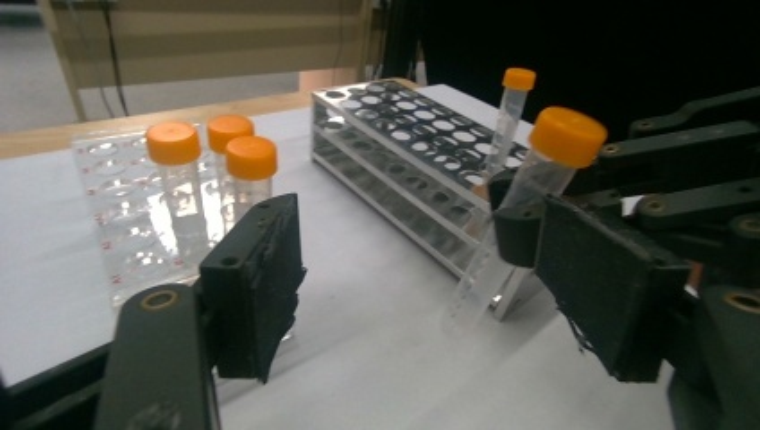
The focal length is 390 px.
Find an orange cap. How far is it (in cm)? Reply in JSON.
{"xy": [569, 135], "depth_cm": 11.3}
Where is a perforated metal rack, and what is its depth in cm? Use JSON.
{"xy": [402, 147], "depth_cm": 28.8}
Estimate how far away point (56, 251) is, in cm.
25.8
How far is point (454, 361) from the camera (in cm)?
23.2
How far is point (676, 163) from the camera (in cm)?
14.1
